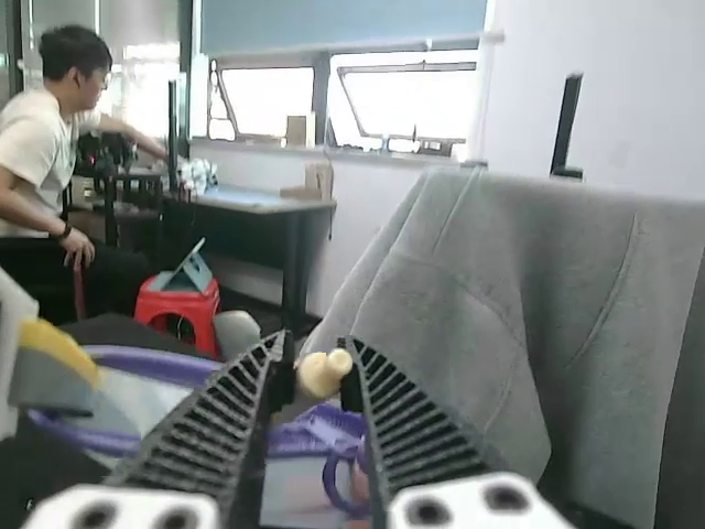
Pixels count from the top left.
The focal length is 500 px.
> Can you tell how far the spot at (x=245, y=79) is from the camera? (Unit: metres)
3.12 metres
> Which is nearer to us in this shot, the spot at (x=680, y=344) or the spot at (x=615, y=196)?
The spot at (x=615, y=196)
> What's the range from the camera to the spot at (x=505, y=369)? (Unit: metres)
0.47 metres
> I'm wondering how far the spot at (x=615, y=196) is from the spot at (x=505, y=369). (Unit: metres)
0.19 metres
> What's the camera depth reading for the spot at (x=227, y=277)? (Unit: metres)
3.05 metres
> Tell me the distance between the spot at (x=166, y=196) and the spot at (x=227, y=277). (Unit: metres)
0.72 metres
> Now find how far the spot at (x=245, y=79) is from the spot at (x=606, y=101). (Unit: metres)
2.08 metres
